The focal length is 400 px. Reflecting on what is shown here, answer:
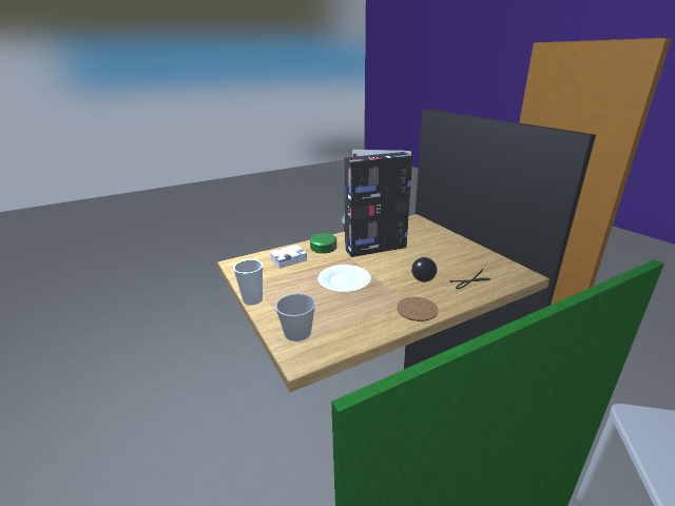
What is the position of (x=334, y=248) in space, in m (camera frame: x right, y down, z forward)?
(-0.008, -0.015, 1.232)

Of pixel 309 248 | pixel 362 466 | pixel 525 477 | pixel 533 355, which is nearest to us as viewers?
pixel 362 466

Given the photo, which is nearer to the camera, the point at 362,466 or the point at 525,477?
the point at 362,466

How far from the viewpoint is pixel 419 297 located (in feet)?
3.23

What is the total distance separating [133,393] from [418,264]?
1658mm

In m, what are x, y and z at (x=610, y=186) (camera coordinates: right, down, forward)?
(1.234, -0.303, 1.795)

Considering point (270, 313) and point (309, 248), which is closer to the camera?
point (270, 313)

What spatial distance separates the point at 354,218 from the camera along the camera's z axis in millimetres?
1145

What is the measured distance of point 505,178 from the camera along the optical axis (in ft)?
3.65

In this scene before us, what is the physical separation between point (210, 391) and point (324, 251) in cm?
116.4

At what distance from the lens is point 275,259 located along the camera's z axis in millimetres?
1151

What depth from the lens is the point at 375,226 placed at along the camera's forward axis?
117.8 centimetres

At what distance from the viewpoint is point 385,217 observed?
1.18m

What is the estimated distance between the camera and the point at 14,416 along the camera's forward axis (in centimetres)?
183.6

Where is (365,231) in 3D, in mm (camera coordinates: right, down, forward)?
(83, -64, 1174)

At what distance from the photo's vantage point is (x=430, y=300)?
0.97 m

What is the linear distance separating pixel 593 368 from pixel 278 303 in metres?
0.70

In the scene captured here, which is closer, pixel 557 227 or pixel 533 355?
pixel 533 355

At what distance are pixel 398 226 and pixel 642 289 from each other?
609 mm

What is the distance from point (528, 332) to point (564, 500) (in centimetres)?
85.7

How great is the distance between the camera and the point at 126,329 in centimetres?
241.1

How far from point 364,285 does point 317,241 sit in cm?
26.0

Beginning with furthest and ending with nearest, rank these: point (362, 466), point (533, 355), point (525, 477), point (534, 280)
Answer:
1. point (534, 280)
2. point (525, 477)
3. point (533, 355)
4. point (362, 466)
